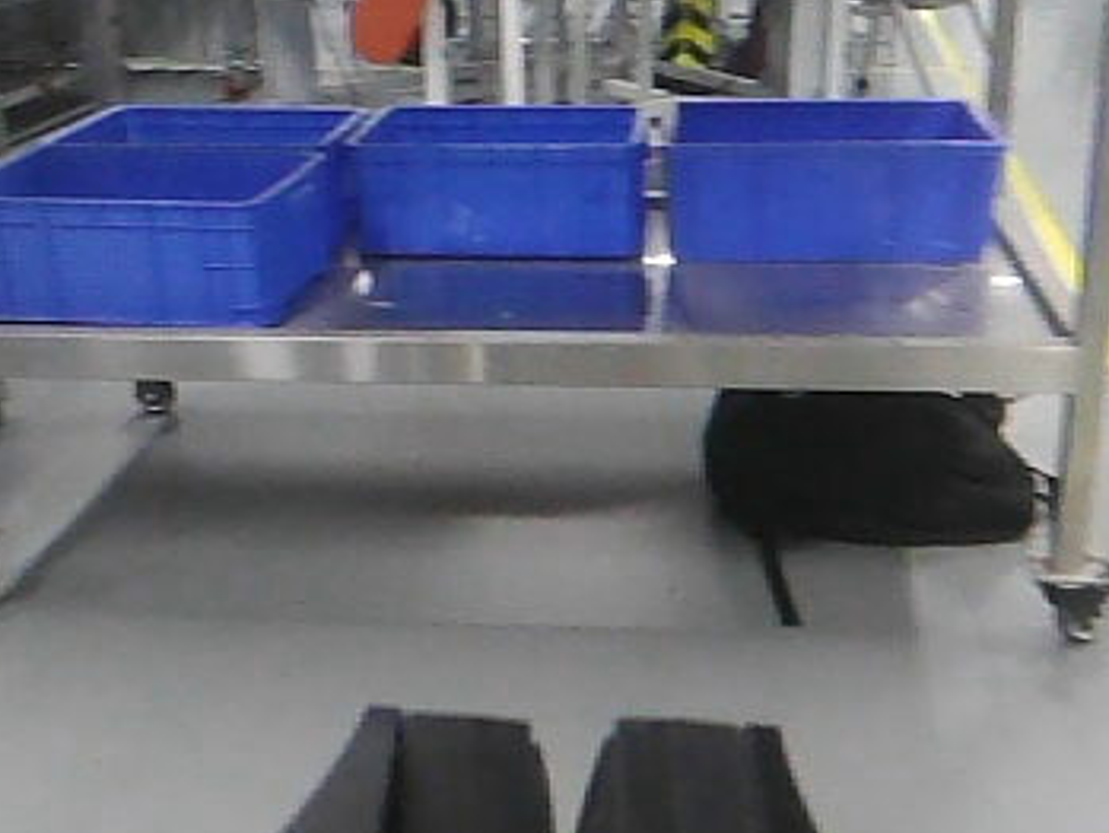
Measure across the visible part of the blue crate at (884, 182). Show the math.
Real size ~ 43.3 cm
Edge pixels: (672, 182), (999, 182)
Size in the image = 999 - 672 = 327 px
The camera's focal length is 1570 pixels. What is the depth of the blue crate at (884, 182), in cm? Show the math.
Depth = focal length * real size / size in the image = 1570 * 43.3 / 327 = 207.9 cm
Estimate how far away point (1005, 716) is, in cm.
178.4
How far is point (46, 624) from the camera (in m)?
2.026
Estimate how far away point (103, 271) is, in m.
1.950
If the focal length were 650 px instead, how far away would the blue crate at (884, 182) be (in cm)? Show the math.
Depth = focal length * real size / size in the image = 650 * 43.3 / 327 = 86.1 cm
